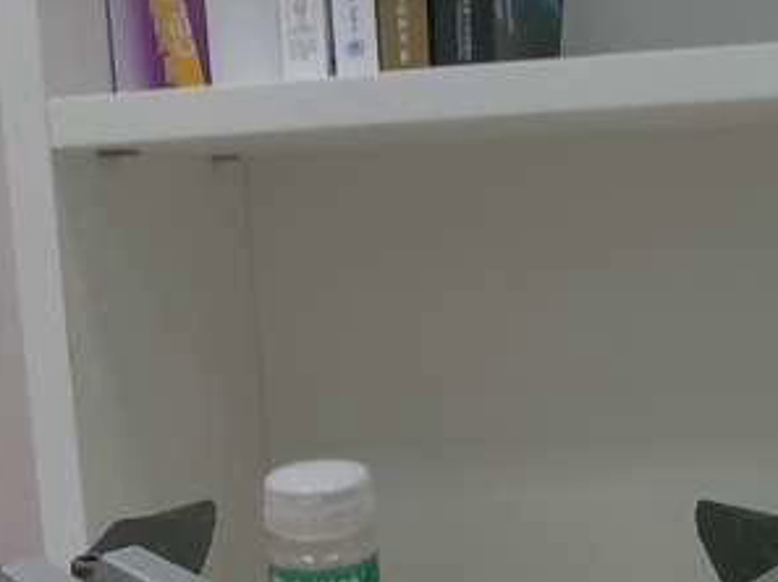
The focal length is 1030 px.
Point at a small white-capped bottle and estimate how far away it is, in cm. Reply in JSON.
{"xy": [315, 504], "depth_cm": 36.6}
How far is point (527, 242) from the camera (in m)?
0.595
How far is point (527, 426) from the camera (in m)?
0.606
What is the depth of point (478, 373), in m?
0.607
